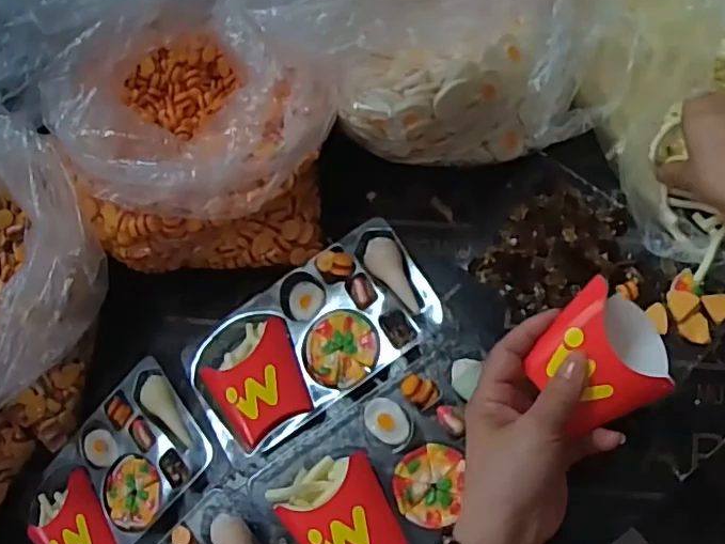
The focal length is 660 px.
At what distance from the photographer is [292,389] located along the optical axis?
1.559 feet

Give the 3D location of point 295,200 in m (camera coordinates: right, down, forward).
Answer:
(-0.057, -0.057, 0.536)

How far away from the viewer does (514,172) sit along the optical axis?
0.526m

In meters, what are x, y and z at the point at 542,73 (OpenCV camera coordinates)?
(0.120, -0.144, 0.445)

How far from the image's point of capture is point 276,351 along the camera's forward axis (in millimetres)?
487

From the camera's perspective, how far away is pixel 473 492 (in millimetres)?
333

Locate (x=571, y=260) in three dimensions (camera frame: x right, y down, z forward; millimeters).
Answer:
(150, -9, 458)

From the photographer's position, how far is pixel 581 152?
57.4cm

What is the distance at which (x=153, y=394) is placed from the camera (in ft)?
1.679

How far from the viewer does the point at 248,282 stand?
552 millimetres

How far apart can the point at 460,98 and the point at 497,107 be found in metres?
0.041

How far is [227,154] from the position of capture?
453mm

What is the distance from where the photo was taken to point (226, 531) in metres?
0.446
